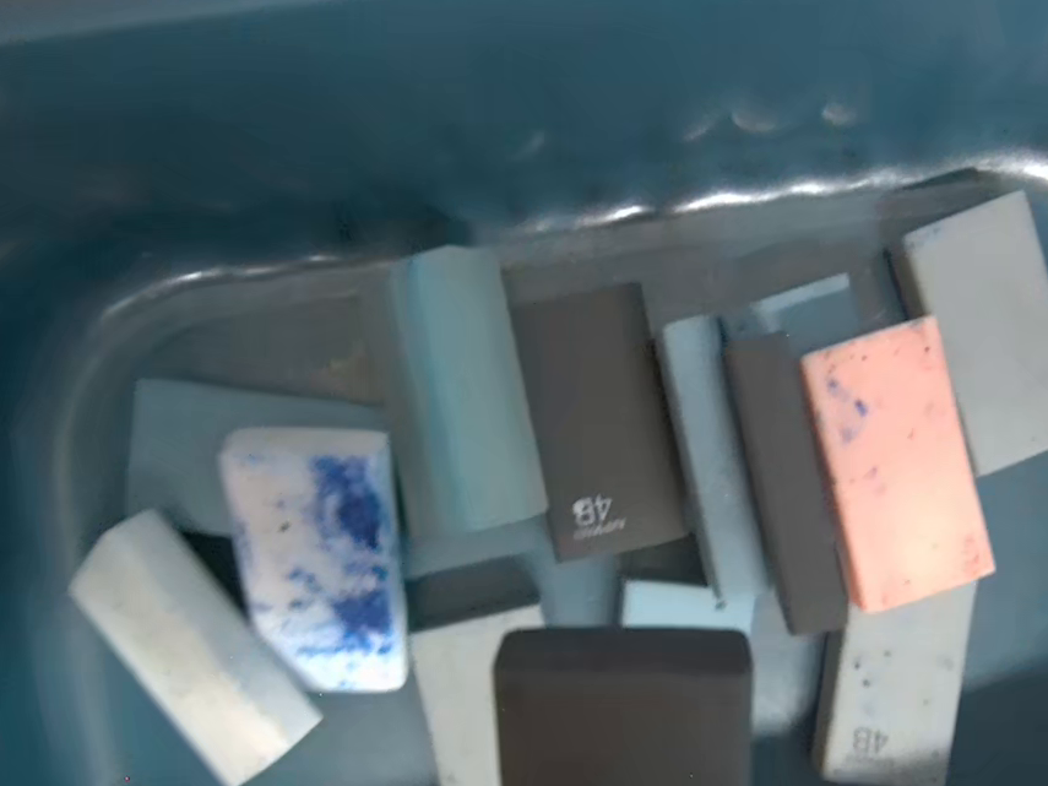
the small white eraser seen at (151,600) len:
44 millimeters
the small white eraser seen at (151,600) z-depth:
134 millimeters
the dark grey eraser seen at (592,379) range from camera:
147 millimeters
